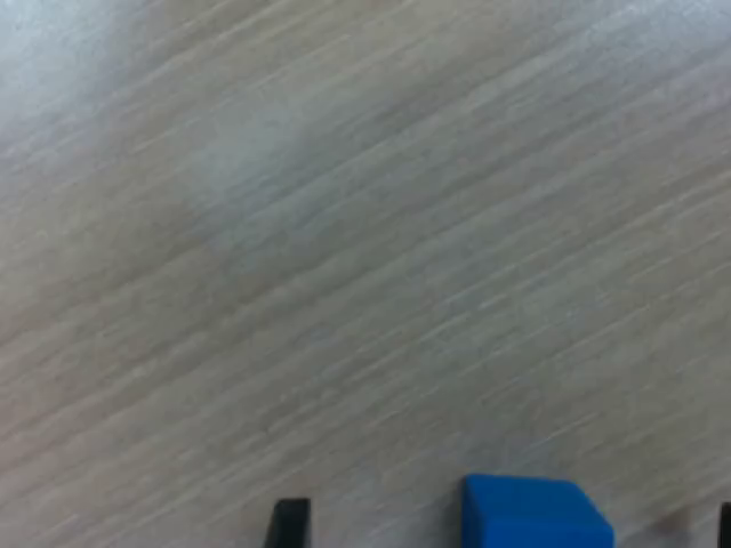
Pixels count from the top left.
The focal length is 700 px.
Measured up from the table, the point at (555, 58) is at 0 cm.
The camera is 16 cm above the table.
